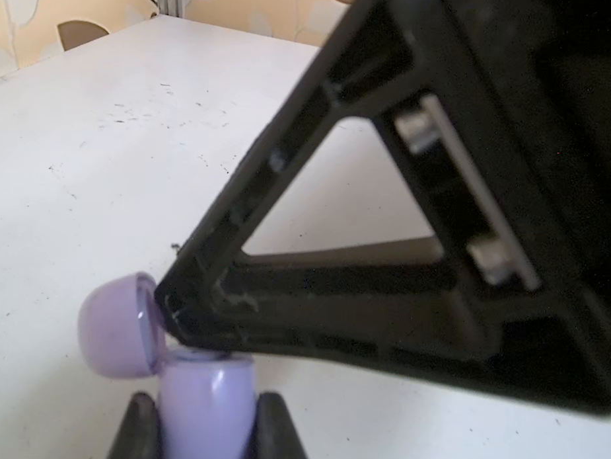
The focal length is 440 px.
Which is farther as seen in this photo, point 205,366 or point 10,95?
point 10,95

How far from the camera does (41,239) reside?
0.299 metres

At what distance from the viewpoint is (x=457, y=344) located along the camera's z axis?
8.0cm

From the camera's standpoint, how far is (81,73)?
511 mm

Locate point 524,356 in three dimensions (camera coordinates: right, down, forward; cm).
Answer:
(3.0, 1.6, 7.4)

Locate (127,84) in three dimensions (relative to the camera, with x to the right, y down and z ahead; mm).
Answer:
(-219, -166, 499)

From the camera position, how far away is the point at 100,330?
9.4 centimetres

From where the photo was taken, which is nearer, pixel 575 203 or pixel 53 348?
pixel 575 203

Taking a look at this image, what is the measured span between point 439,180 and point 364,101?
1.7 cm

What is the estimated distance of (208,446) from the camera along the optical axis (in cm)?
8.4

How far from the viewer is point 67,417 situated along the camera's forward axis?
21.6 cm

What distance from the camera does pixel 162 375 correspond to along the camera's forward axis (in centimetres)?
8.7

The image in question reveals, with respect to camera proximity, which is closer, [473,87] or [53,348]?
[473,87]

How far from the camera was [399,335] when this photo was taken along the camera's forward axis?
0.276 ft

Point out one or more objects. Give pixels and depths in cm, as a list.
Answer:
- lavender case (206, 450): 8.4 cm

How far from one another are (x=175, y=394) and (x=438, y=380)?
46mm

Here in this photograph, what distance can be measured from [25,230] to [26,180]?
65 millimetres

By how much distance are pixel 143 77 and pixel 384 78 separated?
20.93 inches
